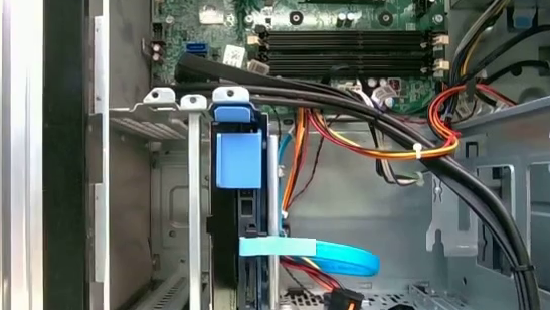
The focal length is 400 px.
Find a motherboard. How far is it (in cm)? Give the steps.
Pixel: (343, 7)
Edge pixels: (153, 22), (443, 22)
Apparent size = 443 - 153 = 290 px
True size ~ 24.1 cm
Depth = focal length * true size / apparent size = 400 * 24.1 / 290 = 33.2 cm
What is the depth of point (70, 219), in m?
0.17
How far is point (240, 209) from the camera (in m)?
0.19
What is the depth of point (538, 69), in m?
0.34
